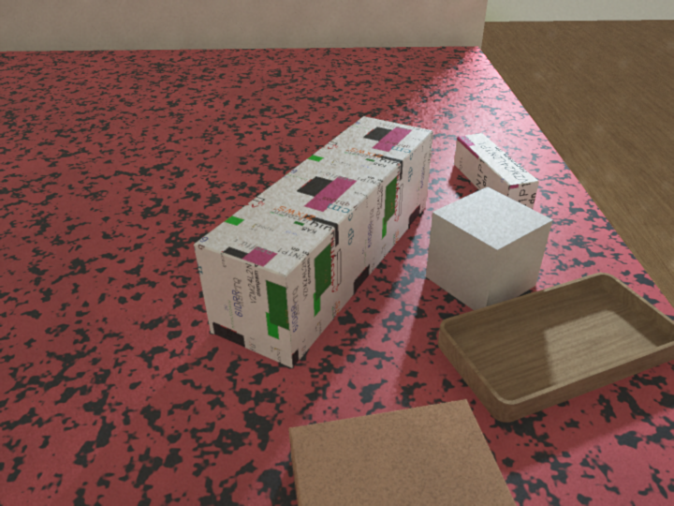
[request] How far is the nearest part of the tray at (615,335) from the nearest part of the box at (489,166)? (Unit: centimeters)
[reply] 8.9 centimeters
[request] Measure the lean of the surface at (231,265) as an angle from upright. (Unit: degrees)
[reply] 0°
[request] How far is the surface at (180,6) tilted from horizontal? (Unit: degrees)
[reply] 90°
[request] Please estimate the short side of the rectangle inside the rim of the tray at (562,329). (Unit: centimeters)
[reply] 5.7 centimeters
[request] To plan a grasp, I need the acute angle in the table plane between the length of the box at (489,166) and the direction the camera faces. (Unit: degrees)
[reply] 15°
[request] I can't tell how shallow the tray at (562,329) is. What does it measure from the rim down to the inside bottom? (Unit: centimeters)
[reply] 1.1 centimeters
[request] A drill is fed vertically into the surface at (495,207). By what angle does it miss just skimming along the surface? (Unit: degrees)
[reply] 90°
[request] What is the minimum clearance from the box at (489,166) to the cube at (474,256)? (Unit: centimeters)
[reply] 5.0 centimeters
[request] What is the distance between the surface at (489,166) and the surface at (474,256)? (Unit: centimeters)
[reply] 13.3 centimeters
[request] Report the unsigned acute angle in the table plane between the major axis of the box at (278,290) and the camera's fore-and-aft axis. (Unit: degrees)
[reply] 30°
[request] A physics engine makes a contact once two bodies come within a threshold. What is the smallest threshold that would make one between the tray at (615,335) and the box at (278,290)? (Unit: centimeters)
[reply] 5.9 centimeters
